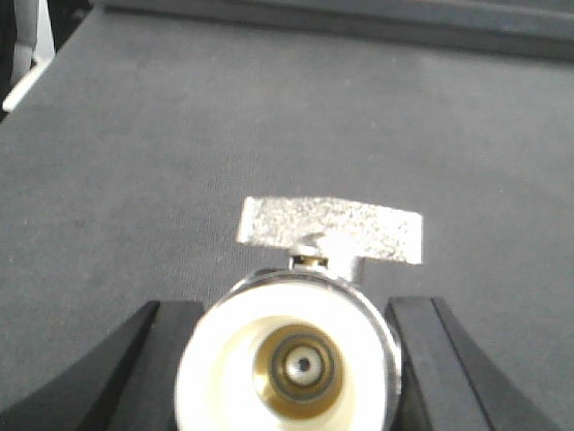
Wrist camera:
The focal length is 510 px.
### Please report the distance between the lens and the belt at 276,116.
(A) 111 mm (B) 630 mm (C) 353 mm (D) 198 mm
B

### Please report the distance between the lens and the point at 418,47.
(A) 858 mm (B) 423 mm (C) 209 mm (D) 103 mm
A

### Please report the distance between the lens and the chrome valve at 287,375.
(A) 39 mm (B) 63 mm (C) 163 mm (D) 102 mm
D

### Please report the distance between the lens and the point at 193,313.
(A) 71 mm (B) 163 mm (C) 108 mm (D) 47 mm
C

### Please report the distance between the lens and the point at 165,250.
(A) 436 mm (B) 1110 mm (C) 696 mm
A

